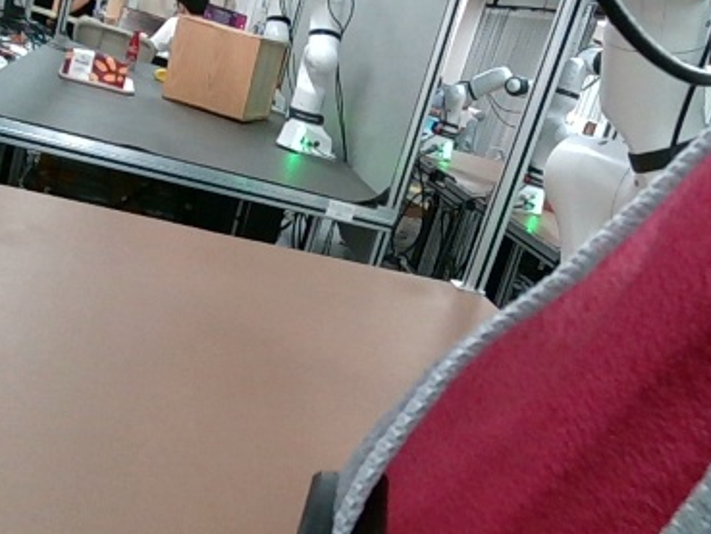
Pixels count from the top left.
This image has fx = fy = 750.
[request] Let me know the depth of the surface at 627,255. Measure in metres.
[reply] 0.168
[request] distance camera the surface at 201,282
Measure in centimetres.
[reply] 113.5
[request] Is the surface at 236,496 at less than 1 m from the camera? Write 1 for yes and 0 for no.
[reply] 1
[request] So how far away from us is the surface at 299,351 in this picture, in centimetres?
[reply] 100.2
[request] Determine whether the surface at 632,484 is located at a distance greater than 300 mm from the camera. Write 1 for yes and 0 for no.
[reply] 0
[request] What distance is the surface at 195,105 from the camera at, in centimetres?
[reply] 250.5
